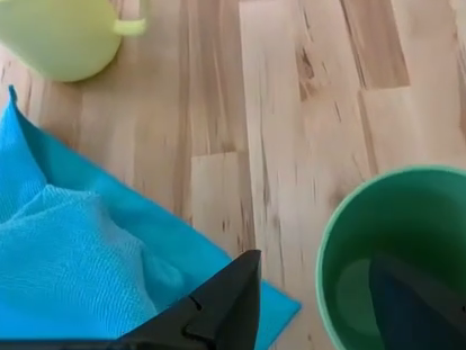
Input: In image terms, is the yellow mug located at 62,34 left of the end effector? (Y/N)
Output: Y.
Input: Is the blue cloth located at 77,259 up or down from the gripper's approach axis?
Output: Down.
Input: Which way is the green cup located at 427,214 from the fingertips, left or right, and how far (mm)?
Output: Right: 54 mm.
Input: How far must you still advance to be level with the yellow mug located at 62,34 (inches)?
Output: 7.0 in.
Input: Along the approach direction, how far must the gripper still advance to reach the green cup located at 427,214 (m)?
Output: 0.061 m.
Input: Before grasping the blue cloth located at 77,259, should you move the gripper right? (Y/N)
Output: N.
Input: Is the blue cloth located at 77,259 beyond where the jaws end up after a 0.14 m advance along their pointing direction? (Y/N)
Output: N.
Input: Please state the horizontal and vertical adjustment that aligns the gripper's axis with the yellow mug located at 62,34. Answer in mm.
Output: Left: 167 mm, up: 82 mm.
